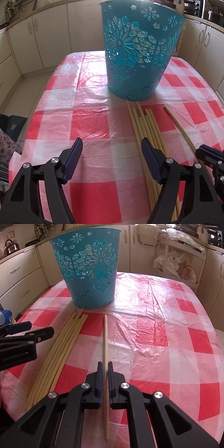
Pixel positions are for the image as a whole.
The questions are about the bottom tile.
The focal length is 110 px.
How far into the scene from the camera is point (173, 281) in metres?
0.31

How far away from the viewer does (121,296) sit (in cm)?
24.3

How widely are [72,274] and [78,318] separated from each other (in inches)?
3.37

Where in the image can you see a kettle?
[11,246]

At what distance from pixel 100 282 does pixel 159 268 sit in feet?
2.52

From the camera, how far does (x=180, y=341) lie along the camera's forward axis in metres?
0.15

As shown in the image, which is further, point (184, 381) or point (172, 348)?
point (172, 348)

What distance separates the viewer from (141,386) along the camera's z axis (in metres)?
0.12

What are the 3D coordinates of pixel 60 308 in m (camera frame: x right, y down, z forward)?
(-0.121, -0.067, 0.224)

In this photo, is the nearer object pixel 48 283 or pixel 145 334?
pixel 145 334

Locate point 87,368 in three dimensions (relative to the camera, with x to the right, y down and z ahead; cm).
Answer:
(-3.2, 4.3, 13.4)

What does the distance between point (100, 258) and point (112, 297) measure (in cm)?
9.9

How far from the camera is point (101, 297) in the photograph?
20.1cm

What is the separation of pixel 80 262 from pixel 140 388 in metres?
0.20

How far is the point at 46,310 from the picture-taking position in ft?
0.73

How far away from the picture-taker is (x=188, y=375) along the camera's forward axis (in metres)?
0.12

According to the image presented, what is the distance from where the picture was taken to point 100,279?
0.554ft

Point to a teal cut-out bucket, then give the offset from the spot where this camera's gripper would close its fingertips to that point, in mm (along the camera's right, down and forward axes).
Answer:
[89, 269], offset (-28, -149, 16)

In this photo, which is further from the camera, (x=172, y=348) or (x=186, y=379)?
(x=172, y=348)
